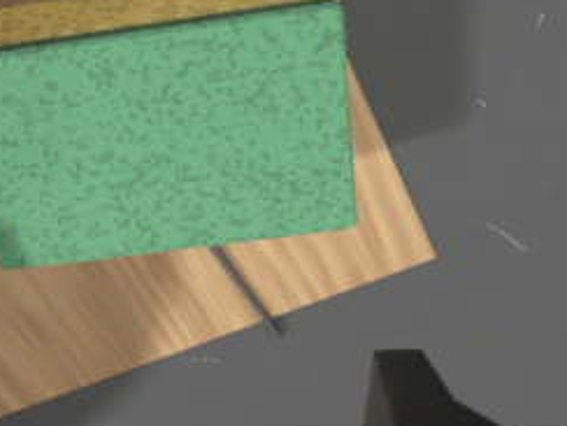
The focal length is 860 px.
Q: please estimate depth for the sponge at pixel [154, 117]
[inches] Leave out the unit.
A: 8.1
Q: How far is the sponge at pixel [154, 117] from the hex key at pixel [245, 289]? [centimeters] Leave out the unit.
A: 8.8
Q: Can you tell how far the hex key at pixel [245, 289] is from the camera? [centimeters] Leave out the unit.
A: 27.8
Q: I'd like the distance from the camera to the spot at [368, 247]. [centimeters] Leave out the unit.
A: 27.6
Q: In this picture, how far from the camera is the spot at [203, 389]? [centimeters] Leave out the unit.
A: 30.7
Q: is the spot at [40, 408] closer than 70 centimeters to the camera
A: yes
